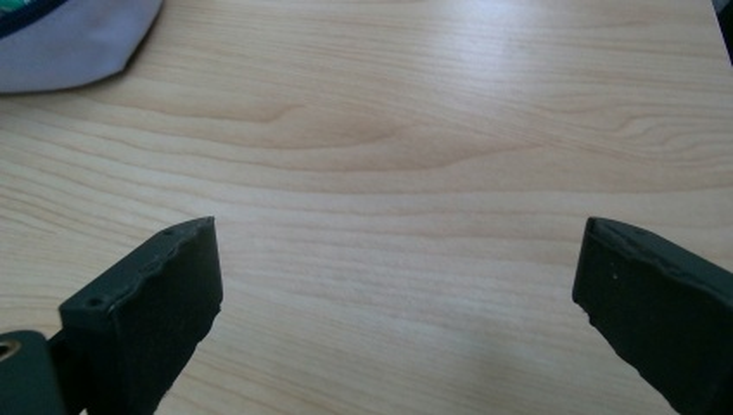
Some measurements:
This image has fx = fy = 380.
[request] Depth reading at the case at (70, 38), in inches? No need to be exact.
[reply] 6in
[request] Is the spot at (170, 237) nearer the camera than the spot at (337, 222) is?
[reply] Yes
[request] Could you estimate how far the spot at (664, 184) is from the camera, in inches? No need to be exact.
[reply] 6in
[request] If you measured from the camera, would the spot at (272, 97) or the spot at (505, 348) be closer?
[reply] The spot at (505, 348)
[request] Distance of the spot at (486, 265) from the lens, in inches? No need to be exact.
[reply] 5in
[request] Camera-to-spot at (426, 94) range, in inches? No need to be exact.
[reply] 7in
